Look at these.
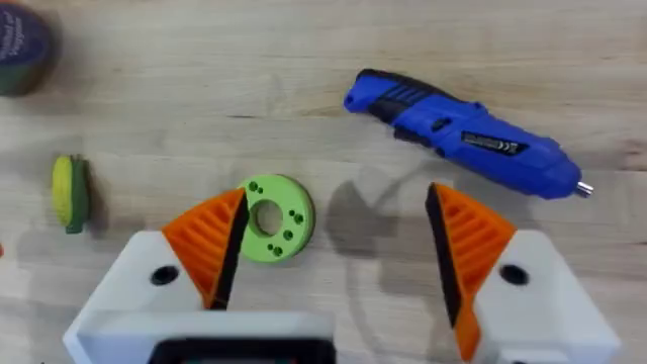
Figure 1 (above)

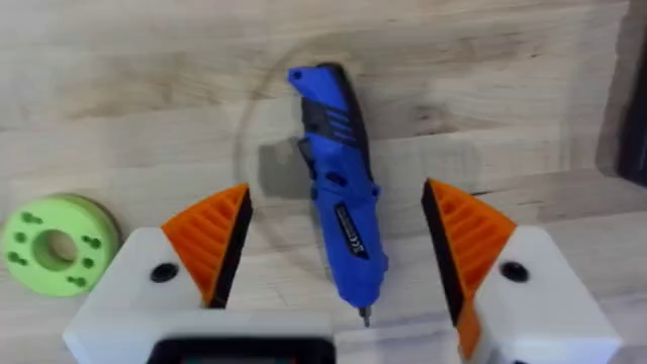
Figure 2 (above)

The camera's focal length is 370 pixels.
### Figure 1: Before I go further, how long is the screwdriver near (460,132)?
Around 22.1 centimeters.

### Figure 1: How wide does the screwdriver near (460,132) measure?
Around 5.1 centimeters.

